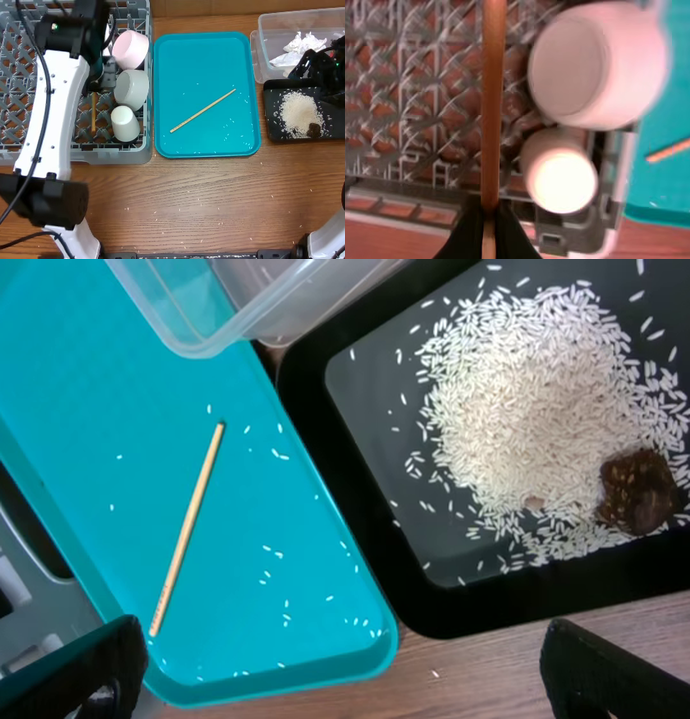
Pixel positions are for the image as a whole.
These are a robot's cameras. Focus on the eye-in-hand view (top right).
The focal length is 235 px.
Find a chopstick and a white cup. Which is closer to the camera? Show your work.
Chopstick: pixel (491, 93), depth ≈ 7.7 cm
White cup: pixel (558, 179), depth ≈ 19.5 cm
Comparison: 7.7 < 19.5
Closer: chopstick
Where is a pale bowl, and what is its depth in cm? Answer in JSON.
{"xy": [588, 64], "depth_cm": 17.7}
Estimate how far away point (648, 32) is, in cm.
16.9
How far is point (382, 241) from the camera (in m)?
0.403
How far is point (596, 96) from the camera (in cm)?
17.5
